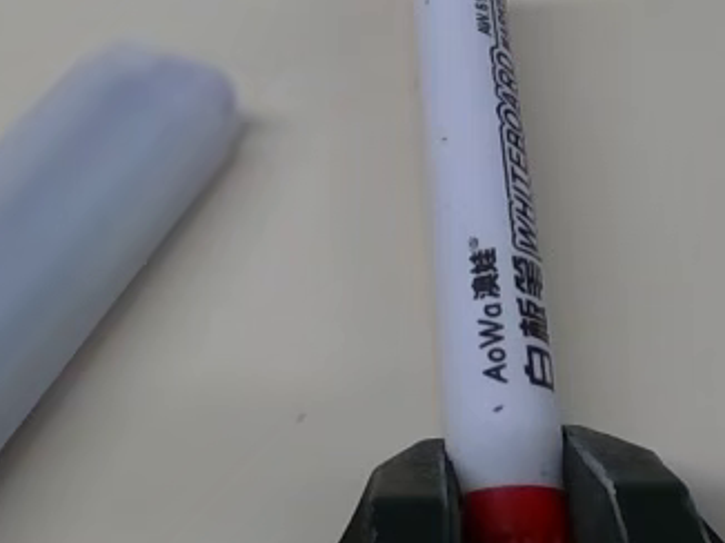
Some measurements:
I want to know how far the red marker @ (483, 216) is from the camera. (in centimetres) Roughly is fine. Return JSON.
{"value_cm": 10}

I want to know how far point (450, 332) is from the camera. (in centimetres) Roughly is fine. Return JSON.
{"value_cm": 10}

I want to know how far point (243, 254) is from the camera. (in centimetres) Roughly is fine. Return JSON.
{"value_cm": 14}

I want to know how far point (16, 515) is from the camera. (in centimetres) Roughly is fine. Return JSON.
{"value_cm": 11}

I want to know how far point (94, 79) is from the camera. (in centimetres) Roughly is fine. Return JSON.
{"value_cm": 14}

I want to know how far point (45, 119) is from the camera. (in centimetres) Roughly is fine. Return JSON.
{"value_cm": 14}

